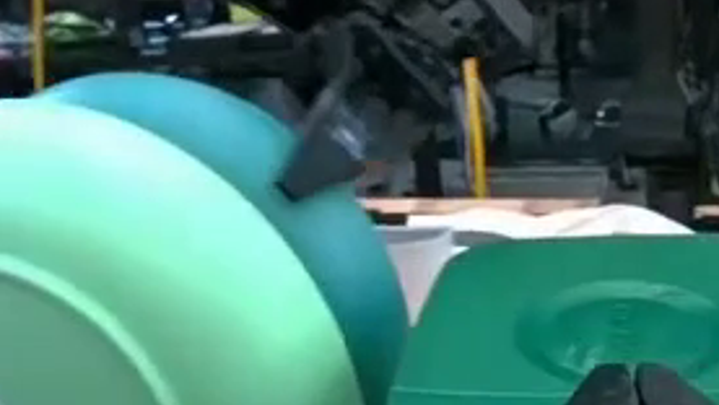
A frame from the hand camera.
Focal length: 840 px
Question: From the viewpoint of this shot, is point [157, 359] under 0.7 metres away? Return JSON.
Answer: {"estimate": true}

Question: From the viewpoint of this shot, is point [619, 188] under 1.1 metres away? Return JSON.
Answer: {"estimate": true}

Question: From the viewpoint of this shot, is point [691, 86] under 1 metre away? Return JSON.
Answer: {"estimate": true}

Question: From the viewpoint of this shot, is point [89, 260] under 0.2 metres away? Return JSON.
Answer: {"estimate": false}

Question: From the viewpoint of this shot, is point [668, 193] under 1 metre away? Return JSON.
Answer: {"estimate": true}

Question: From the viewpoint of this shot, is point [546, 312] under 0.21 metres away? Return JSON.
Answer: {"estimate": false}

